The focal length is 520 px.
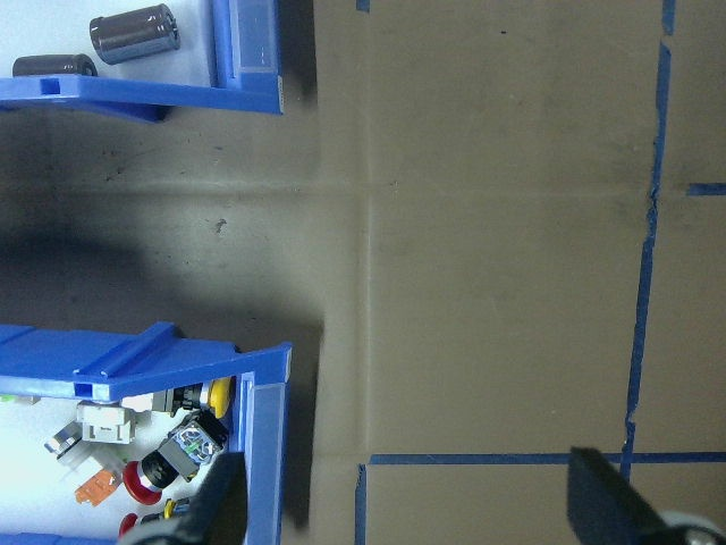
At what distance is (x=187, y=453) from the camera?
404 mm

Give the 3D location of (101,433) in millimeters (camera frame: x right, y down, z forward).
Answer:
(-208, 126, 408)

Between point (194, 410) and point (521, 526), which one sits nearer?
point (194, 410)

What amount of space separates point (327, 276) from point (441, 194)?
11.6 cm

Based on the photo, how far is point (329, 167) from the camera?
0.422 metres

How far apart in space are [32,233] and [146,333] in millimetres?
127

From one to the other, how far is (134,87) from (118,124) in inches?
5.21

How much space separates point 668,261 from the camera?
438 millimetres

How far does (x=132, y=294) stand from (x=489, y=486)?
35.4 cm

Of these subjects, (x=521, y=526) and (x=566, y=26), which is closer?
(x=566, y=26)

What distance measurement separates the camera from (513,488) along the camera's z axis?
0.473 m

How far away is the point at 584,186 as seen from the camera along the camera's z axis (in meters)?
0.427

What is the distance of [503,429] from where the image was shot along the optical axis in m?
0.463

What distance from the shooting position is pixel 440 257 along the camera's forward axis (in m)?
0.435

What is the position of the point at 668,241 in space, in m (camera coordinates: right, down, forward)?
(0.250, -0.025, 0.435)

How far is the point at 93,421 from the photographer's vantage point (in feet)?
1.337

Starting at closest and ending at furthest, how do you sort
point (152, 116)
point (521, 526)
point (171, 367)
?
point (171, 367), point (152, 116), point (521, 526)

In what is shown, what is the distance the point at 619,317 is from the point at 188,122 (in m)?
0.390

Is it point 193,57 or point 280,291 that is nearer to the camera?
point 193,57

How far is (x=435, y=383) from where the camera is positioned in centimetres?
45.4

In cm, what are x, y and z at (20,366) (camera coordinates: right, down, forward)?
(-22.2, 6.0, 33.4)

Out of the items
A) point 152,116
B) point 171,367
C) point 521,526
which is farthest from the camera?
point 521,526

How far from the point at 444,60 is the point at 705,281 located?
0.937 feet
